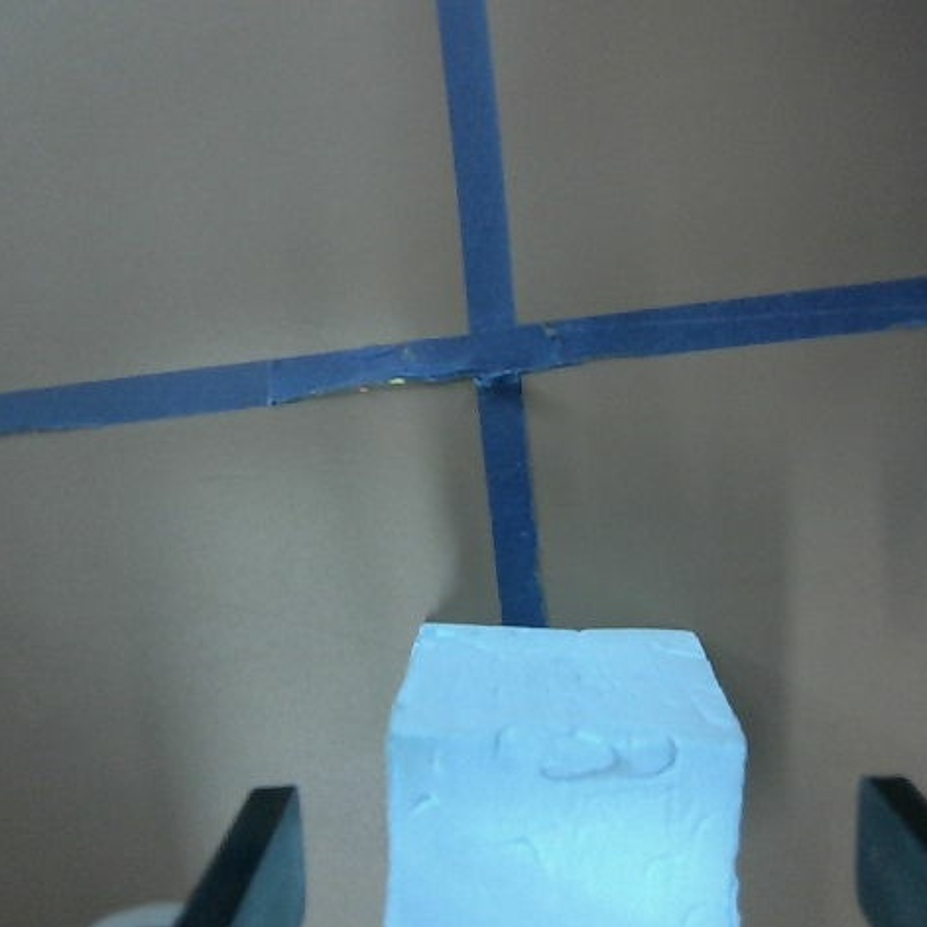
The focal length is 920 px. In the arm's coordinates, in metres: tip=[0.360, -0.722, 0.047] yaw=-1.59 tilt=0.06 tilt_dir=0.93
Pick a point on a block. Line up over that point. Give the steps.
Block: pixel (565, 762)
Where the gripper would land: (573, 801)
Offset right in the picture ≈ 0.000 m
Offset up in the picture ≈ 0.013 m
Picture right, in the arm's axes = (cos(yaw), sin(yaw)) = (cos(-1.59), sin(-1.59)) = (-0.019, -1.000)
Picture up, in the arm's axes = (-sin(yaw), cos(yaw)) = (1.000, -0.019)
Move = offset right * picture right + offset up * picture up = 0.000 * (-0.019, -1.000) + 0.013 * (1.000, -0.019) = (0.013, 0.000) m
Target = tip + move = (0.360, -0.722) + (0.013, 0.000) = (0.373, -0.722) m
Length of the move = sqrt(0.013^2 + 0.000^2) = 0.013 m
Already lined up (within 0.02 m)? 0.013 < 0.02, so yes
